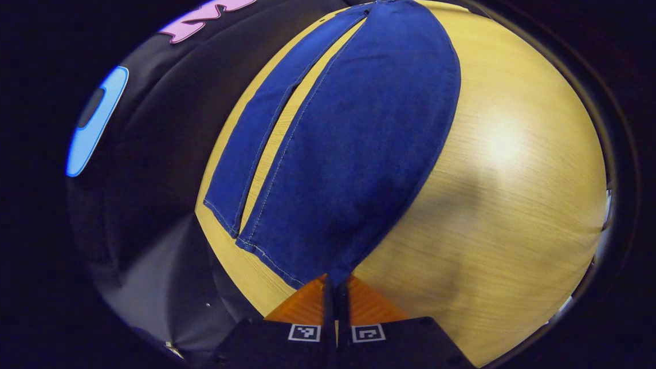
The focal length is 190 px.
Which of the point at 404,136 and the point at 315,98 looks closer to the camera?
the point at 404,136

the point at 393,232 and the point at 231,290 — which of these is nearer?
the point at 393,232

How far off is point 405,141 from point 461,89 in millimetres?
80

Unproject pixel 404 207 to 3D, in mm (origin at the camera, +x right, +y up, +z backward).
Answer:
(51, -17, -113)

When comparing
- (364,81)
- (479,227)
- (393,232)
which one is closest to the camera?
(479,227)

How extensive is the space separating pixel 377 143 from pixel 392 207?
0.06m

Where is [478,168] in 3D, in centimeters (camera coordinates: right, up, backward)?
(9.8, 1.4, -9.0)

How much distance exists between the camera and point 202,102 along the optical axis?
1.242 feet

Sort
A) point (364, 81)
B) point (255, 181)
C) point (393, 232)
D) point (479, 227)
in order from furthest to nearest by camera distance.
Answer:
1. point (255, 181)
2. point (364, 81)
3. point (393, 232)
4. point (479, 227)

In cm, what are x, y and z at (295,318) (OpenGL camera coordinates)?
(-1.7, -7.2, -6.5)

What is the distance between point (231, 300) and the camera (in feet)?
1.05

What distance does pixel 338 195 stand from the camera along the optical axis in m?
0.15

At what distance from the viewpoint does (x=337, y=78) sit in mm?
192

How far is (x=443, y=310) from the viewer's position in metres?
0.07

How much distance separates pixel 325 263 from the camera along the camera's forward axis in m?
0.14

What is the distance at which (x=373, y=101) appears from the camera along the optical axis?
148mm

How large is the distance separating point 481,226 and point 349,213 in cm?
9.5

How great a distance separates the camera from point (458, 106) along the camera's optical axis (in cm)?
10.4

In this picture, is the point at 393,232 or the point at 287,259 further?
the point at 287,259

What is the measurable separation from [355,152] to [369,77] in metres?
0.10

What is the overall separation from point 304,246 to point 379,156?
0.11 m

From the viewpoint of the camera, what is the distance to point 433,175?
107 mm

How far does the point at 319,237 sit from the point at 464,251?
0.11 m
